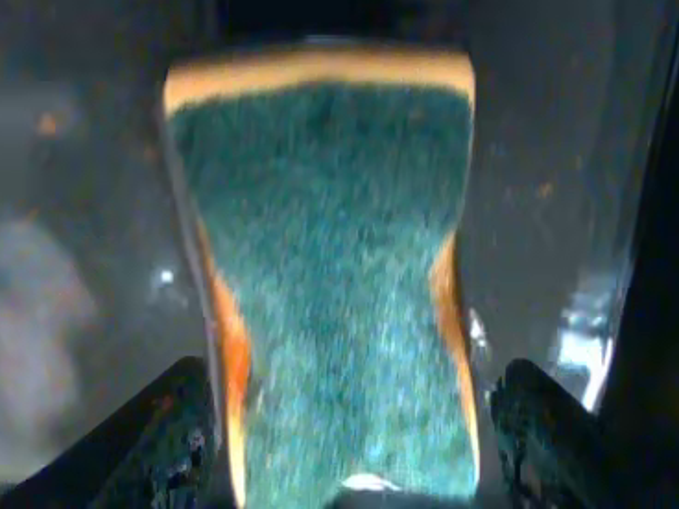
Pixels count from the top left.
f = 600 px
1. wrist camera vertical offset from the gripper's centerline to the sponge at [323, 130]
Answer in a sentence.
On the wrist cam picture, the sponge at [323, 130] is away from where the fingers aim, vertically, by 3.8cm up.
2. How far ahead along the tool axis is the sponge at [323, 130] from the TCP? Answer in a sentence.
The gripper's remaining advance to be level with the sponge at [323, 130] is 1.6cm.
